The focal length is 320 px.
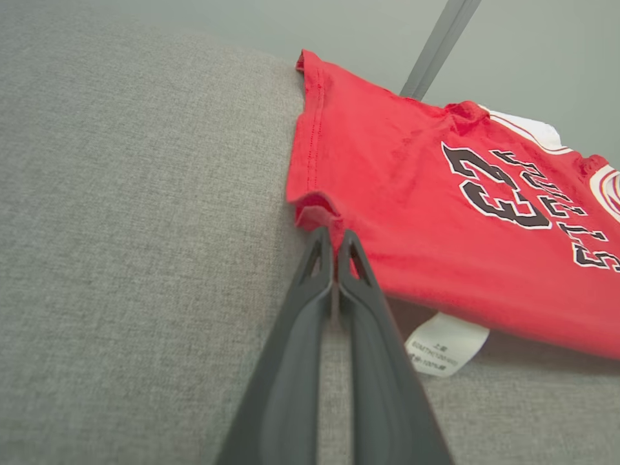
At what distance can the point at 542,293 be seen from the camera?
0.167m

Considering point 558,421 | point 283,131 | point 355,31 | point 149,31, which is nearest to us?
point 558,421

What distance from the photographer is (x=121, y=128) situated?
17.8cm

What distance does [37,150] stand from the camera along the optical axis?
154 mm

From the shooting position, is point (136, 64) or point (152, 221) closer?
point (152, 221)

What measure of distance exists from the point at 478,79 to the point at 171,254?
0.751 m

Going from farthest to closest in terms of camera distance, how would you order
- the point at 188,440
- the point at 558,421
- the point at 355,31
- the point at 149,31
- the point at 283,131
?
the point at 355,31 > the point at 149,31 > the point at 283,131 > the point at 558,421 > the point at 188,440

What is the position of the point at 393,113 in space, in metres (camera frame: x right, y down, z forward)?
(0.078, -0.111, 0.286)

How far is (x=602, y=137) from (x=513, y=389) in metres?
0.969

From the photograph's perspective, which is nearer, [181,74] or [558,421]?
[558,421]

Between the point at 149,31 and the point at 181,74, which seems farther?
the point at 149,31

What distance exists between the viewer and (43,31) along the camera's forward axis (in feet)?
0.735

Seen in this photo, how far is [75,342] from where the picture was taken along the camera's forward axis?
112 millimetres

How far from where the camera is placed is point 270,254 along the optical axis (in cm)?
15.4

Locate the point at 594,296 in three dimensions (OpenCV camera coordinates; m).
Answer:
(0.180, 0.041, 0.187)

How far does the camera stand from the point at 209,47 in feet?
0.917

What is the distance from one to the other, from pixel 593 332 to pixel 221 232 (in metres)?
0.202

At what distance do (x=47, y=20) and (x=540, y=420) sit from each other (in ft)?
1.358

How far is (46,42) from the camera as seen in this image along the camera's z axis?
0.215 m

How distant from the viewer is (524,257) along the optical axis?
193mm

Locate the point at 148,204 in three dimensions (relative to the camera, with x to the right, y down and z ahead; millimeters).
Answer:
(-76, -14, 152)

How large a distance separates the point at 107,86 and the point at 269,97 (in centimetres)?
10.8

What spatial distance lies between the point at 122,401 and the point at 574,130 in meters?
1.029
